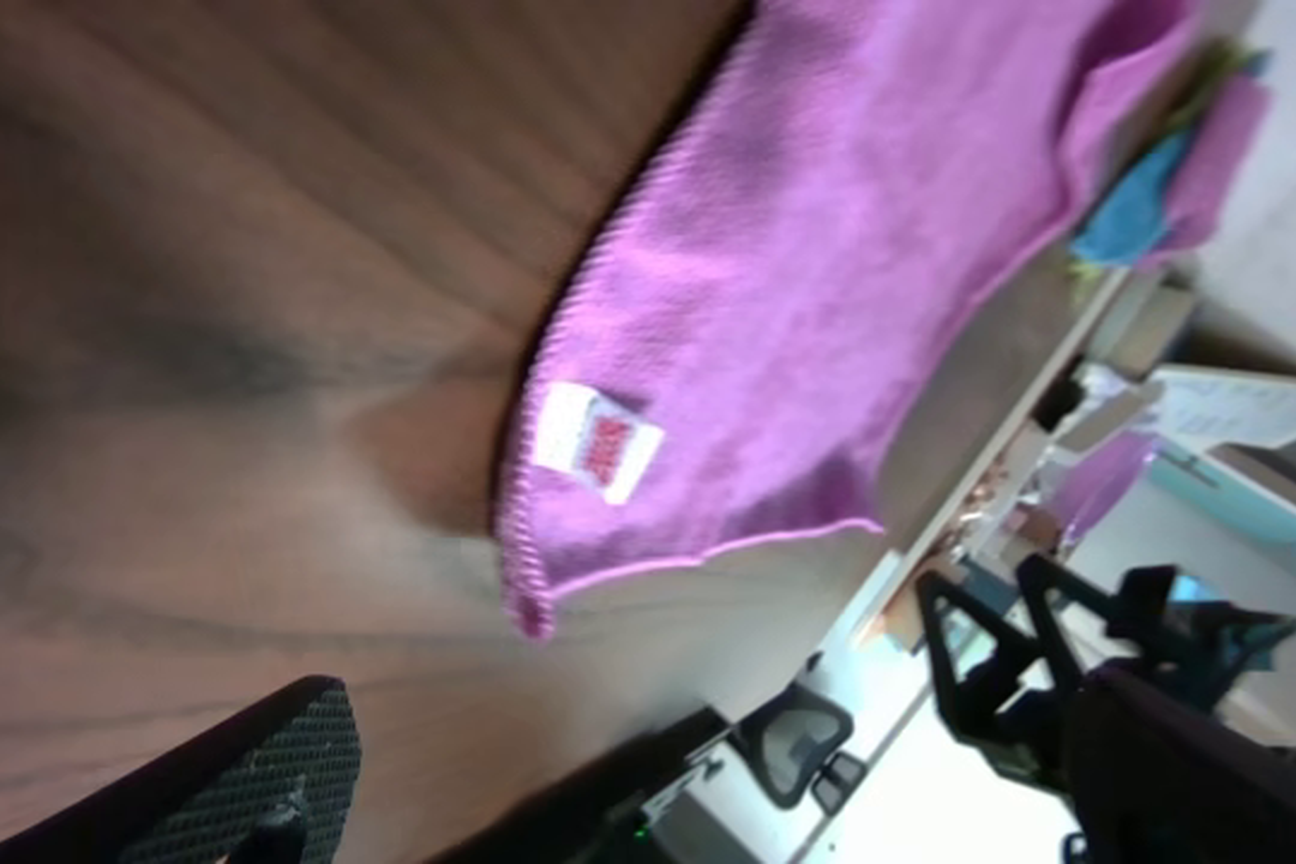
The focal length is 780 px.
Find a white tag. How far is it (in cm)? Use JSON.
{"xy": [598, 442], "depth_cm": 17.5}
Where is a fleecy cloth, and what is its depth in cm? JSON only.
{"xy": [879, 164], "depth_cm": 22.6}
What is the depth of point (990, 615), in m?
0.413
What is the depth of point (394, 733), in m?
0.211
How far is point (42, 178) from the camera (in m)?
0.076
